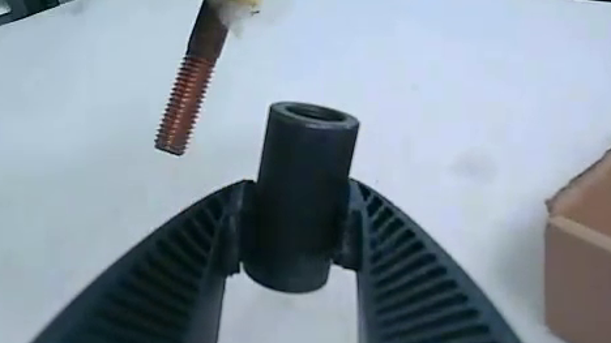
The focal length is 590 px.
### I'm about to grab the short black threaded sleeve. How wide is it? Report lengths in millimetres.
21 mm

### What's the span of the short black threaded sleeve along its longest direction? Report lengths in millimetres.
39 mm

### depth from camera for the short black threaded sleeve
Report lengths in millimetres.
117 mm

